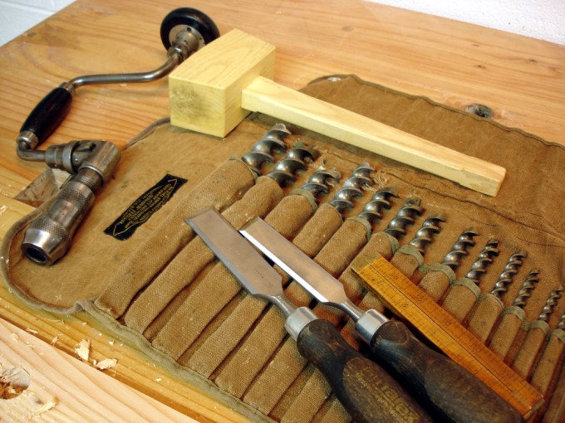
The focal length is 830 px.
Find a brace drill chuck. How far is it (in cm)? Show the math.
Pixel: (70, 197)
Edge pixels: (36, 262), (98, 141)
Apparent size = √((98 − 36)² + (262 − 141)²) = 136 px
Actual size ≈ 10.5 cm
Distance = focal length × actual size ÷ apparent size = 830 × 10.5 ÷ 136 = 64.1 cm
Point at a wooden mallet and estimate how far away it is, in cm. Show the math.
Pixel: (253, 89)
Edge pixels: (176, 69), (503, 178)
Apparent size = √((503 − 176)² + (178 − 69)²) = 345 px
Actual size ≈ 29.2 cm
Distance = focal length × actual size ÷ apparent size = 830 × 29.2 ÷ 345 = 70.2 cm
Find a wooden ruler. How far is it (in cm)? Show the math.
Pixel: (445, 332)
Edge pixels: (357, 259), (537, 408)
Apparent size = √((537 − 357)² + (408 − 259)²) = 234 px
Actual size ≈ 15.9 cm
Distance = focal length × actual size ÷ apparent size = 830 × 15.9 ÷ 234 = 56.4 cm
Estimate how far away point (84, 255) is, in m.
0.621
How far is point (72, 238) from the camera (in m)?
0.631
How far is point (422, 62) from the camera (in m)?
0.843
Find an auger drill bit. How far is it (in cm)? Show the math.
Pixel: (179, 231)
Edge pixels: (100, 308), (282, 125)
Apparent size = √((282 − 100)² + (308 − 125)²) = 258 px
Actual size ≈ 19.2 cm
Distance = focal length × actual size ÷ apparent size = 830 × 19.2 ÷ 258 = 61.8 cm
